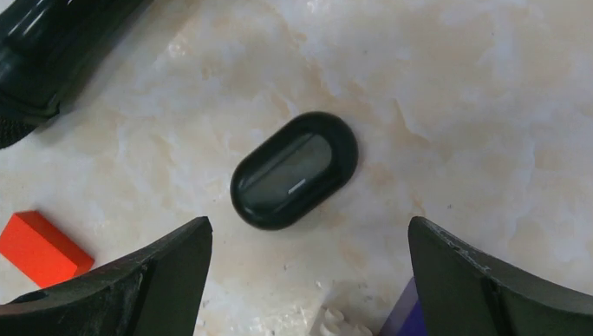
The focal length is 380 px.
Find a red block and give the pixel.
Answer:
[41,246]

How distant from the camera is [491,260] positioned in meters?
0.097

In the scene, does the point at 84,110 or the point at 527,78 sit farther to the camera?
the point at 84,110

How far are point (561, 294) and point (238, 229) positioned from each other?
6.04 inches

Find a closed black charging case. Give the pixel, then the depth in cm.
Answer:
(295,172), 16.9 cm

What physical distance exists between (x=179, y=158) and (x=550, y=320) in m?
0.186

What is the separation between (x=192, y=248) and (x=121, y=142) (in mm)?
117

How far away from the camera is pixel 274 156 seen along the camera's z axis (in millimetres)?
172

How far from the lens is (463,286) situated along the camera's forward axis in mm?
92

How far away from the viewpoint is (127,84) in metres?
0.214

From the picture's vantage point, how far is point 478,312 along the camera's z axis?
84 mm

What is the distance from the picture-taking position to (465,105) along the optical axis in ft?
0.567

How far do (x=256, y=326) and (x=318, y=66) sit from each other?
14.0 cm

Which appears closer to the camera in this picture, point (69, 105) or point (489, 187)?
point (489, 187)

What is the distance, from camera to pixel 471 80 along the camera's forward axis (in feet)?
0.564

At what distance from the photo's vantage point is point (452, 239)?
0.114 metres

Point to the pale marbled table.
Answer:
[517, 93]

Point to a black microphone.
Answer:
[48, 33]

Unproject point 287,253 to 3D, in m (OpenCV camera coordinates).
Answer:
(-0.004, 0.045, 0.195)

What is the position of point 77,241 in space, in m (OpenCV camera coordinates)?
(-0.127, 0.043, 0.224)

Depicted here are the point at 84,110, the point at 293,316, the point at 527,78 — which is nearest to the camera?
the point at 527,78
